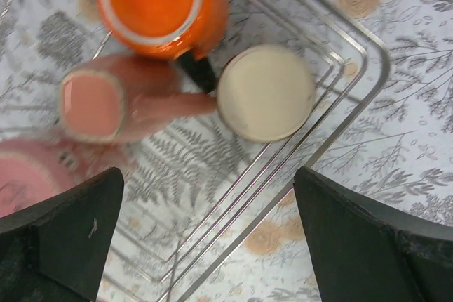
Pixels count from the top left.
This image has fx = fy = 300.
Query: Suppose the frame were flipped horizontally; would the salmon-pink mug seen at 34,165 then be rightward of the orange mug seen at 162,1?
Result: yes
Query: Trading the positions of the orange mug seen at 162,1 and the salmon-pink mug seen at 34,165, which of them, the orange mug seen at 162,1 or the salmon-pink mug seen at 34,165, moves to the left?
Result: the orange mug
